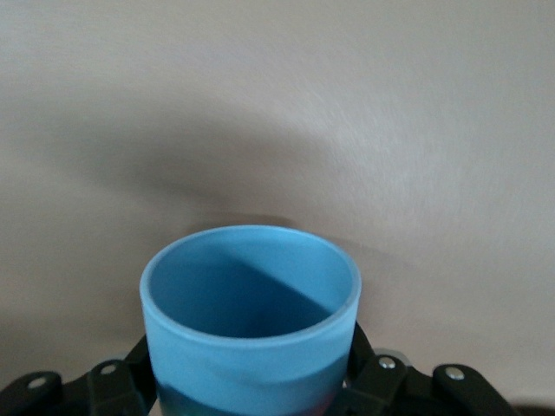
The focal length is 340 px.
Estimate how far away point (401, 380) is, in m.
0.11
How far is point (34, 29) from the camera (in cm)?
15.3
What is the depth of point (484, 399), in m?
0.09
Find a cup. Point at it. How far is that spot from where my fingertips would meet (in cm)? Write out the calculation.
Where the fingertips would meet: pixel (257, 331), depth ≈ 16.4 cm
Cup: pixel (249, 305), depth ≈ 15.2 cm
Ahead = object depth − fingertip depth = 15.2 − 16.4 = -1.2 cm
Right of the fingertips ≈ -0.3 cm
Down from the fingertips ≈ -1.6 cm
Straight-line distance = √(ahead² + right² + down²) = √((-1.2)² + (-0.3)² + (-1.6)²) = 2.0 cm
